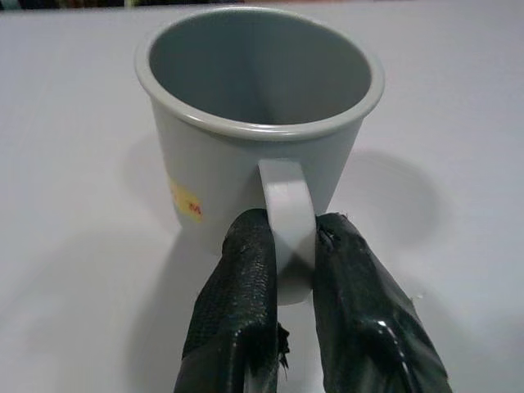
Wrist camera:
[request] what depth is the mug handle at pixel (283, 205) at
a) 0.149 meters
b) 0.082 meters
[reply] b)
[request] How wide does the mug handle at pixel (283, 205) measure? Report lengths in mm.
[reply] 10 millimeters
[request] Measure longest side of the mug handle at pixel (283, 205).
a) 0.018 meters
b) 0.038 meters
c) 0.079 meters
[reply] b)
